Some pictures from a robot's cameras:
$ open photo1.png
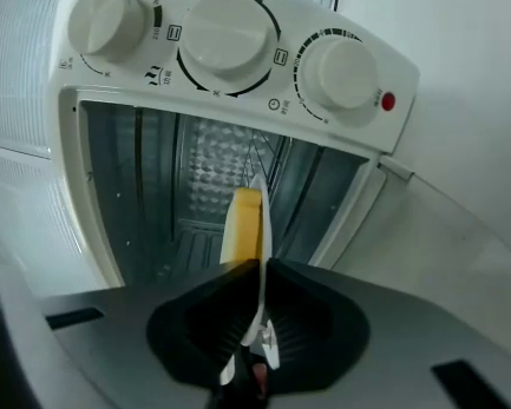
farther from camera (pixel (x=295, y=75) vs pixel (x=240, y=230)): Pixel (x=240, y=230)
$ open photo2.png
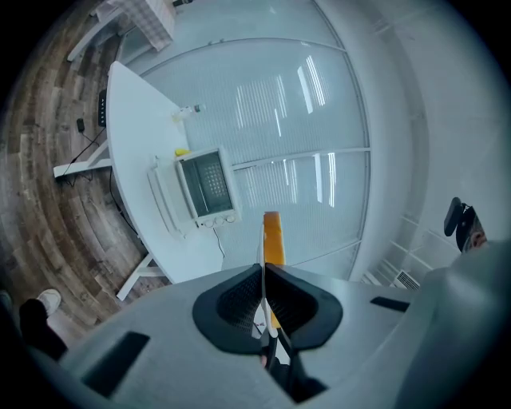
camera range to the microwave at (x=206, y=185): 33 in
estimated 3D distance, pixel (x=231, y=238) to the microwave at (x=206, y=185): 20 in
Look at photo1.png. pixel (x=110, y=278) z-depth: 7 in
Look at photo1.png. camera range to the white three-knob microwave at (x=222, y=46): 2 in
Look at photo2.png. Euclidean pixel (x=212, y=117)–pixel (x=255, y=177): 21 in
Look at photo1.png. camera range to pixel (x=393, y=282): 5 in
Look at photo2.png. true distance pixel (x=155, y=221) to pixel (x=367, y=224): 76 in
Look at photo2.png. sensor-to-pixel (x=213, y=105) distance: 27 in
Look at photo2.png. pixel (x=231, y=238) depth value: 41 in
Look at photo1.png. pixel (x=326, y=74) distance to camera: 3 in
